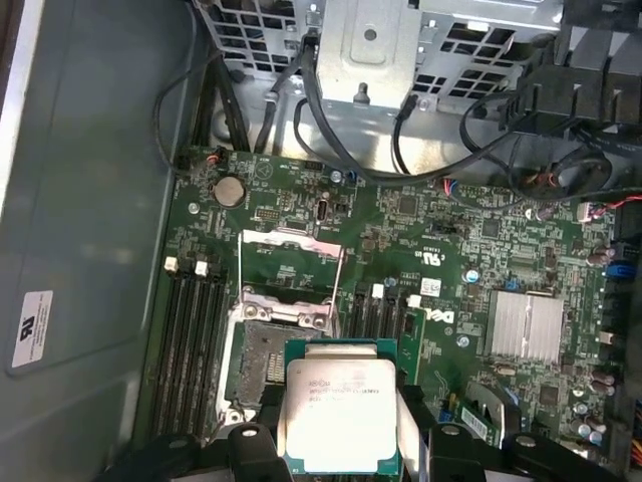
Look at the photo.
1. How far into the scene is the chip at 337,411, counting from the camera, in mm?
153 mm
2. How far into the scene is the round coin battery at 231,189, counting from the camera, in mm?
271 mm
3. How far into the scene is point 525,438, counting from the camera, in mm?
106 mm
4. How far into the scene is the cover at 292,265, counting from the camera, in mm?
273 mm
